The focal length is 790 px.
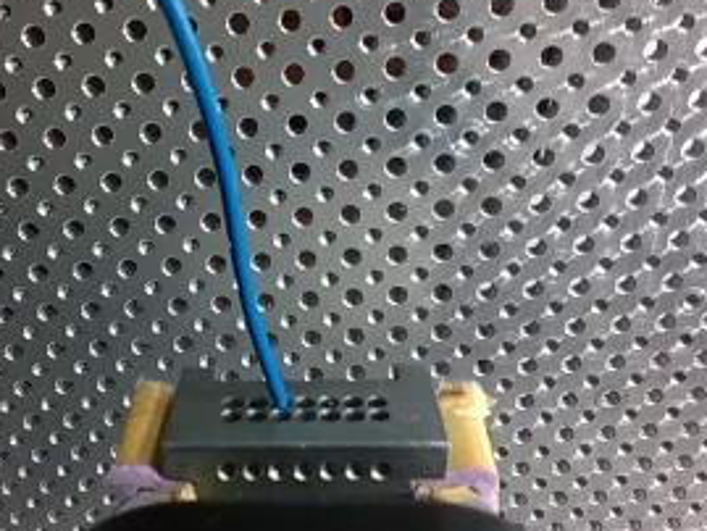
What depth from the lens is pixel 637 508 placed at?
41.4 cm

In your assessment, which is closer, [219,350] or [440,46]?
[440,46]

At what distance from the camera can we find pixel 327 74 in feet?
1.04

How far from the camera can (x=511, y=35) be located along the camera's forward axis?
31.3cm

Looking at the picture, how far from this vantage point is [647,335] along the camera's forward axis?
371mm

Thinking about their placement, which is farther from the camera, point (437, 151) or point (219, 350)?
point (219, 350)

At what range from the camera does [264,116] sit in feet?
1.06

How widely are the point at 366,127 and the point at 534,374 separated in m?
0.14

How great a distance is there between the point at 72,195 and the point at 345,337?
13.7 centimetres

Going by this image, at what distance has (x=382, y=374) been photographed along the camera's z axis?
1.242ft

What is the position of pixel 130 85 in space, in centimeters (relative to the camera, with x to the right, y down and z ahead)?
(-8.9, -7.2, 31.4)

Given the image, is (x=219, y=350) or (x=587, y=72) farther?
(x=219, y=350)

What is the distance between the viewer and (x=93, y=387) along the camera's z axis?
372mm

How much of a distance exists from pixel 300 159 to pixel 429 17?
2.93 inches

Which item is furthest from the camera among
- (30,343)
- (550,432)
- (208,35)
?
(550,432)

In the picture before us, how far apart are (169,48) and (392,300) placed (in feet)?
0.48

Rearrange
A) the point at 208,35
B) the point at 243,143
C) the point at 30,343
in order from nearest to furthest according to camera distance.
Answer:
the point at 208,35, the point at 243,143, the point at 30,343

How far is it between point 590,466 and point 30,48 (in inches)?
12.63

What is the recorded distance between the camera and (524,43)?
0.32 m

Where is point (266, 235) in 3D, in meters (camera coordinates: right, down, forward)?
(-0.038, -0.013, 0.344)

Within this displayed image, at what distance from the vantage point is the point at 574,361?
381mm

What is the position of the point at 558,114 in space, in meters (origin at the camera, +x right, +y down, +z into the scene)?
(0.082, -0.060, 0.327)

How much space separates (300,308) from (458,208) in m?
0.08
